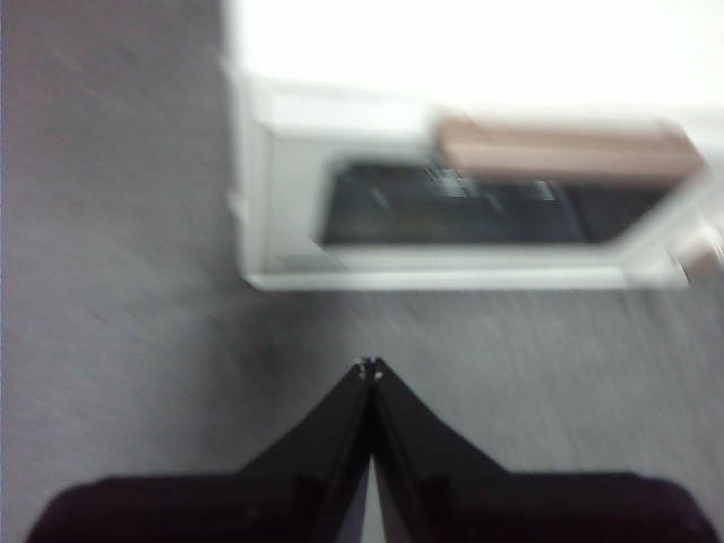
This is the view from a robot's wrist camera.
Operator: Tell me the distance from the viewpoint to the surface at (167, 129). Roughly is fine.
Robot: approximately 17 in
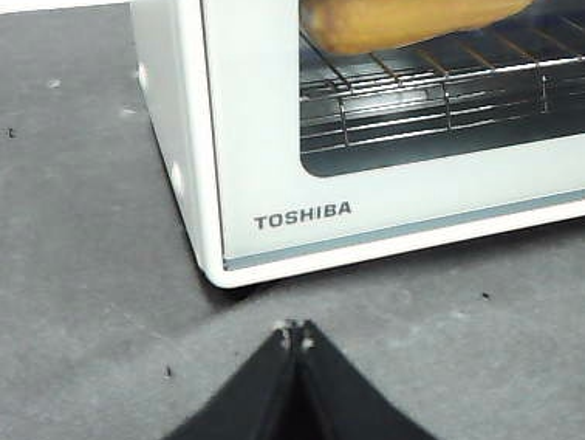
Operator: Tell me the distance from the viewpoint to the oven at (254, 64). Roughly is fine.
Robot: approximately 10 in
